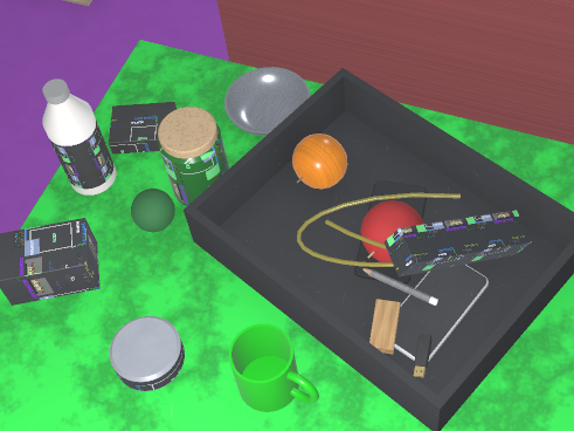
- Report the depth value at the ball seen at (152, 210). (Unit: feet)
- About 4.0 feet.
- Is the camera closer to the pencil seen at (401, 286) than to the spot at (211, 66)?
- yes
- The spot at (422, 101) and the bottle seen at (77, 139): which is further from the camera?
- The spot at (422, 101), by depth.
